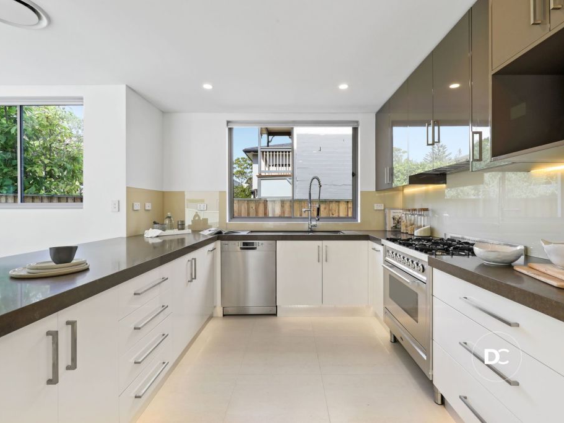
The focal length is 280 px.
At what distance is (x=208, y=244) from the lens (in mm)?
2815

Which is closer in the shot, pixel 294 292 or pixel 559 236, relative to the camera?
pixel 559 236

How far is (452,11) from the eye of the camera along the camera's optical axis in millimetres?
1696

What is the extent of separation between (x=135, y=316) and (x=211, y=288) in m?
1.48

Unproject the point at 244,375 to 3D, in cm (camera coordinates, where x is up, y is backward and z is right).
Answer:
(-119, -200, -27)

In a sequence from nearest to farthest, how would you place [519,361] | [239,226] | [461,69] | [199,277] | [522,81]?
[519,361] < [522,81] < [461,69] < [199,277] < [239,226]

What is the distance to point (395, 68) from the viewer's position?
2.40m

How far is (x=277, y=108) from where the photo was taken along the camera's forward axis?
11.1 feet

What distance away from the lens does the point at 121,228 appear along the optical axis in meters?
2.79

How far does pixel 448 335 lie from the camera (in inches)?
59.0

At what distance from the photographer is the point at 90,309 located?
3.68 feet

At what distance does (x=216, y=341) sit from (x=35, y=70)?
116 inches

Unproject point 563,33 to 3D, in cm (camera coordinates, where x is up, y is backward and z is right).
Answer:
(70, -108, 111)

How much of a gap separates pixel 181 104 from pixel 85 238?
180cm

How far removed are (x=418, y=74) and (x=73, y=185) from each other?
11.6 feet

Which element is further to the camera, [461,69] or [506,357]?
[461,69]

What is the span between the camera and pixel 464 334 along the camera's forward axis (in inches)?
53.3

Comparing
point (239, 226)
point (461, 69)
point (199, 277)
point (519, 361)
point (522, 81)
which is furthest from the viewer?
point (239, 226)

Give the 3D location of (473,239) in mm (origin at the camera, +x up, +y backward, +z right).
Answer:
(-213, -2092, 1460)

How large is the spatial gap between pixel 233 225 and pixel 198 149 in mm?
1075

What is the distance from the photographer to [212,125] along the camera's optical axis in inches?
140

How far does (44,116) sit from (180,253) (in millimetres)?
2376

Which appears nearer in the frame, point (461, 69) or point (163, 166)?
point (461, 69)
